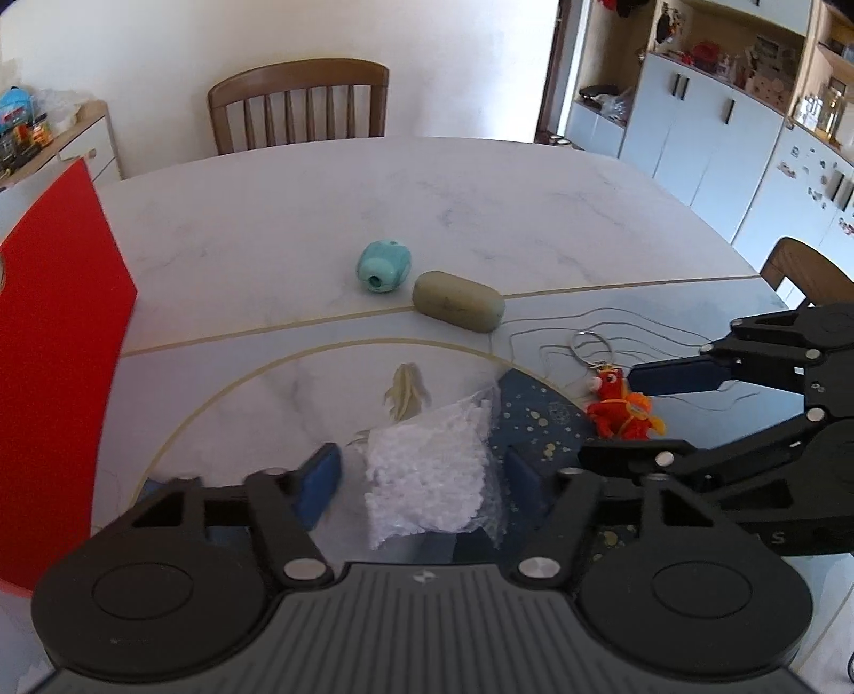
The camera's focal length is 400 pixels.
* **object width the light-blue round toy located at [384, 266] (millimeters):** 30
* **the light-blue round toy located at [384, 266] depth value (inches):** 9.0
